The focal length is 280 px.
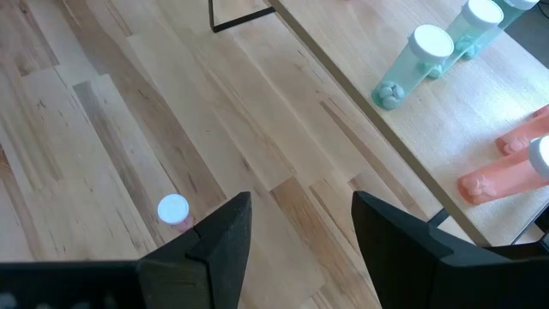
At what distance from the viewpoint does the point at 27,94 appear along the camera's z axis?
329 mm

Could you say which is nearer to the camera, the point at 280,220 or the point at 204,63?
the point at 280,220

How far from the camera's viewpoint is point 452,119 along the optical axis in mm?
225

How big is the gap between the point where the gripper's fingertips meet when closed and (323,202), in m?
0.24

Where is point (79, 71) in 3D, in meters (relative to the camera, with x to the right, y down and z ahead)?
(-0.258, -0.107, 0.353)

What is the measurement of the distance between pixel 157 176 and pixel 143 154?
0.03m

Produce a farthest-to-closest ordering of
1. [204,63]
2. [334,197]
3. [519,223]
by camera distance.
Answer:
1. [204,63]
2. [334,197]
3. [519,223]

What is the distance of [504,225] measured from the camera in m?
0.19

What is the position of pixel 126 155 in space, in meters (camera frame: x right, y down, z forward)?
(-0.178, 0.001, 0.320)

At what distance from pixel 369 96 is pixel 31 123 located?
1.215ft

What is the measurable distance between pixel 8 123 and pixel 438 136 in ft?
1.46

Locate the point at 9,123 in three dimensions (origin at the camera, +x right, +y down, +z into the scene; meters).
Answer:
(-0.308, -0.036, 0.312)

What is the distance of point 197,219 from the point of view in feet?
1.00

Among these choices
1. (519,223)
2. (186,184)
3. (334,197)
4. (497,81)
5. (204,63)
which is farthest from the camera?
(204,63)

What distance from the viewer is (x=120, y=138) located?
0.33m

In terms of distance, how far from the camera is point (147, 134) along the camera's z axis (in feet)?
1.10

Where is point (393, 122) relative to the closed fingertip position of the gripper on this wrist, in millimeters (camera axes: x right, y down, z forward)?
(77, -44, 106)

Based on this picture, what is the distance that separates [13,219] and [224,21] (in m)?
0.36

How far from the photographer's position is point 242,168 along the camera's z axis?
337 mm

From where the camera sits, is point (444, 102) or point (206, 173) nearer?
point (444, 102)

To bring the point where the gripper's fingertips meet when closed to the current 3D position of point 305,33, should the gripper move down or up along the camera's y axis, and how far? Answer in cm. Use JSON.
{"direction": "up", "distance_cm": 12.4}

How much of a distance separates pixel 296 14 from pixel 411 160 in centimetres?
16.0

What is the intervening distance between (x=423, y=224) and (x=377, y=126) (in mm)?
156

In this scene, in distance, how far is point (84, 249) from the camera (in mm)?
275

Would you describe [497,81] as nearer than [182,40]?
Yes

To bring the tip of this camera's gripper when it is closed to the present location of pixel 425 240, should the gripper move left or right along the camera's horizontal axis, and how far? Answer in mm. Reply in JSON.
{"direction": "right", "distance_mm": 24}

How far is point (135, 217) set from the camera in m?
0.29
